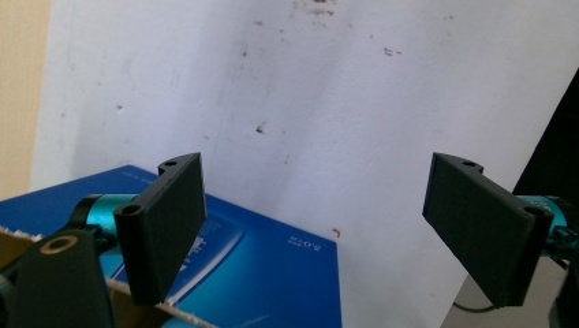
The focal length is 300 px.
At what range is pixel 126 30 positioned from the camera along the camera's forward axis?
300 mm

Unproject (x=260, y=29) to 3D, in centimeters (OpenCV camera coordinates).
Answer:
(-2.9, -13.0, 28.5)

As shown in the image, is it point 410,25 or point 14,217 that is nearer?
point 14,217

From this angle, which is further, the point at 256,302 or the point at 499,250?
the point at 256,302

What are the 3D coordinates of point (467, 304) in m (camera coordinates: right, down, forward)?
(0.197, 0.155, 0.326)

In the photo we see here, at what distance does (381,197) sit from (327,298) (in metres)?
0.13

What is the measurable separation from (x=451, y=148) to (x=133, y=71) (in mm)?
332

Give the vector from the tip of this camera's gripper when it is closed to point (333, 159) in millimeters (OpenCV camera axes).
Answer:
(36, -12, 190)

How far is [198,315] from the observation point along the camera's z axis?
0.17 metres

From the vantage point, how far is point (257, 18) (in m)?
0.28

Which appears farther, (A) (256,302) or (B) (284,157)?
(B) (284,157)

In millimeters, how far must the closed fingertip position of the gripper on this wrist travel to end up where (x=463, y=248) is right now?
53

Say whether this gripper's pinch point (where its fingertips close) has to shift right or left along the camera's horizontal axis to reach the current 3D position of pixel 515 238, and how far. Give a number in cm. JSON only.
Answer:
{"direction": "right", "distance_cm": 4.4}

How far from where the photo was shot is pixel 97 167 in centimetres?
33.5

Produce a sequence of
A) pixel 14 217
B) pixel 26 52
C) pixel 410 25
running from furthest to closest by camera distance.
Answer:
pixel 26 52 → pixel 410 25 → pixel 14 217

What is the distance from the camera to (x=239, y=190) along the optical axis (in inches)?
12.67

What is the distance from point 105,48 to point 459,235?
1.164 ft

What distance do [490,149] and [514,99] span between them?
50mm

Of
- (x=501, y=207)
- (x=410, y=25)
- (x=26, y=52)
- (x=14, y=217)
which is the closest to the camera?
(x=501, y=207)

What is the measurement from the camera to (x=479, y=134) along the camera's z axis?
283 mm

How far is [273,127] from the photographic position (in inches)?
11.96

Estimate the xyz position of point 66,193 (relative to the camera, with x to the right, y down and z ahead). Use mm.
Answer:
(-176, 23, 231)

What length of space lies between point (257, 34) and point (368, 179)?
18.1 cm

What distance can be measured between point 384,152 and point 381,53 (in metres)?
0.09

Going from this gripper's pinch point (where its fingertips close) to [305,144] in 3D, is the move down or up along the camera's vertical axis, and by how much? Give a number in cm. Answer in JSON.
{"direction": "up", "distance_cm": 2.8}

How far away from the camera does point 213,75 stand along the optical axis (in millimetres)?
300

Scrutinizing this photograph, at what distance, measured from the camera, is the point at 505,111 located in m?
0.28
